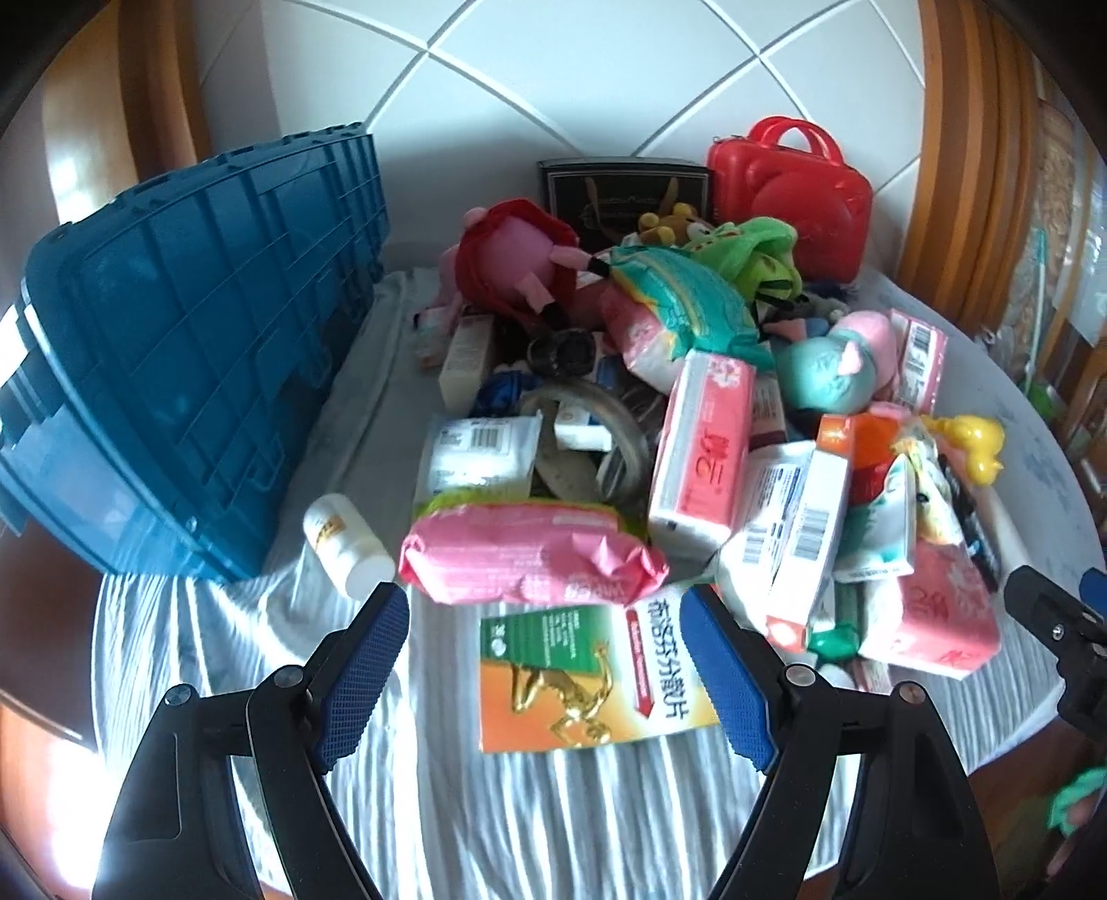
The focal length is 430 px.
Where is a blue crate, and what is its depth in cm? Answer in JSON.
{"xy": [228, 282], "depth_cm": 20.6}
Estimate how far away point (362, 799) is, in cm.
18.8
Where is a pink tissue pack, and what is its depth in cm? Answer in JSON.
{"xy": [547, 554], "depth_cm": 21.5}
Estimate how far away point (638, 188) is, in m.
0.56
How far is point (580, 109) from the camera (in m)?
0.55
